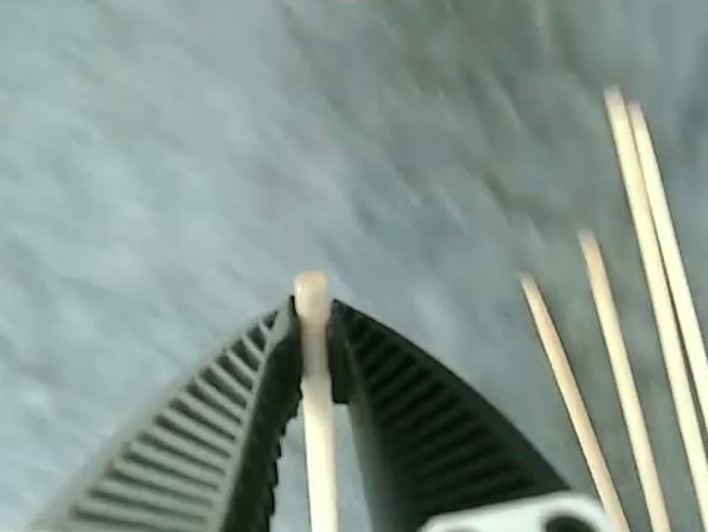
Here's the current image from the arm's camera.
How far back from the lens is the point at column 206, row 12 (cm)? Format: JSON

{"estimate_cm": 20.9}

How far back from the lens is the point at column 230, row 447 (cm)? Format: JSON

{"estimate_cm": 9.0}

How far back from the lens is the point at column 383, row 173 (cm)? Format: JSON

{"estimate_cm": 21.4}

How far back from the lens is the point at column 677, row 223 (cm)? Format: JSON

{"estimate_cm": 20.7}

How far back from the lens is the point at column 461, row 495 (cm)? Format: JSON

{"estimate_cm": 8.3}

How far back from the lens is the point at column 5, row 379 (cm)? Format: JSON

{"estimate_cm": 24.2}

